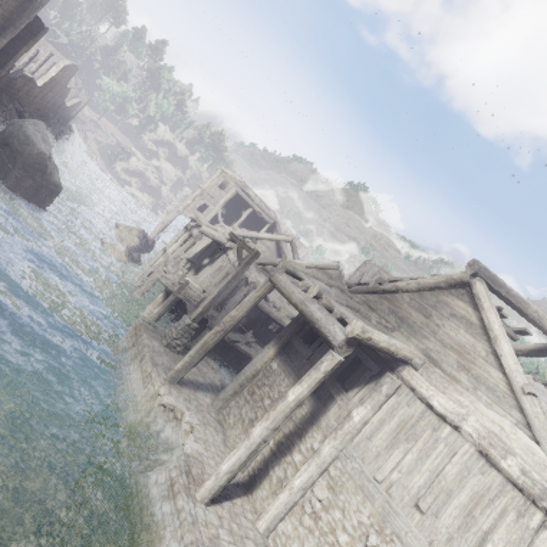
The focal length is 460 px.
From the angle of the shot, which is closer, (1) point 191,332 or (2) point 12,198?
(1) point 191,332

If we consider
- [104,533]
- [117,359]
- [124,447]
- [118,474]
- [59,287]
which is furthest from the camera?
[59,287]

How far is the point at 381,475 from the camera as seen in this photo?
10.6 meters

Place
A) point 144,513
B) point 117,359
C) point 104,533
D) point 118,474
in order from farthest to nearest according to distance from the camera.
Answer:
1. point 117,359
2. point 118,474
3. point 144,513
4. point 104,533

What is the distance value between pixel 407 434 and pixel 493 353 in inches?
108

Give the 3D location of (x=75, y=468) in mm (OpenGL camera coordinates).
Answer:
(-4337, -4278, -10967)

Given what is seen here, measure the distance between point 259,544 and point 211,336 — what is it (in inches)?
232

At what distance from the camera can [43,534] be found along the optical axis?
8930mm

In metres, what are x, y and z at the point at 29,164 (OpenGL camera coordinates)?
(-13.25, 6.09, -25.97)

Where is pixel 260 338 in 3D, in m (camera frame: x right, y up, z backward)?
(-0.60, -3.41, -25.44)

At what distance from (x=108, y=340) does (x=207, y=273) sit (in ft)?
36.0

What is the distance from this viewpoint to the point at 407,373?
11.7 metres

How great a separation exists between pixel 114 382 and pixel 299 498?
24.0 ft

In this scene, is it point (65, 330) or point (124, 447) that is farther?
point (65, 330)

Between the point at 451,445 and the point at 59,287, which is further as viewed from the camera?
the point at 59,287

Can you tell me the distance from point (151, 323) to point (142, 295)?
9.86m

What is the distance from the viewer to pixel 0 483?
362 inches

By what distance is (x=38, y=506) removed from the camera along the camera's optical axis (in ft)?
30.0

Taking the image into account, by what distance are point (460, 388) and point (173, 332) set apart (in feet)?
34.7

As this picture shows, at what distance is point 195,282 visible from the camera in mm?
27686

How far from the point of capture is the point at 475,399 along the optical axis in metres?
10.2

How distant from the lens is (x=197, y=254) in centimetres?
3437

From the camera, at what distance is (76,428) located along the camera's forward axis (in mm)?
12280
